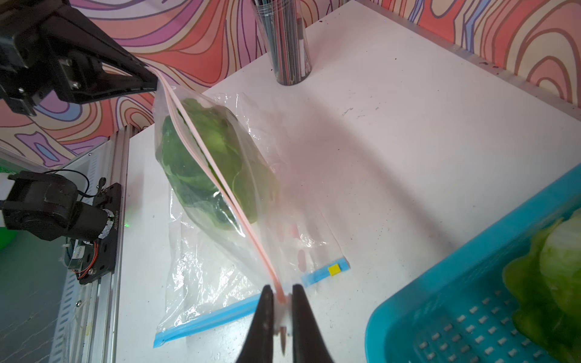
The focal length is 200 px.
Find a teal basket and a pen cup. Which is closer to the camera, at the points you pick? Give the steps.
Teal basket: at (444, 320), depth ≈ 20.6 cm
Pen cup: at (279, 17), depth ≈ 35.3 cm
Compare the depths: 20.6 < 35.3
Closer to the camera: teal basket
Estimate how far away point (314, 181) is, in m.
0.332
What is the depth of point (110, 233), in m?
0.407
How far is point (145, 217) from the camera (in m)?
0.408
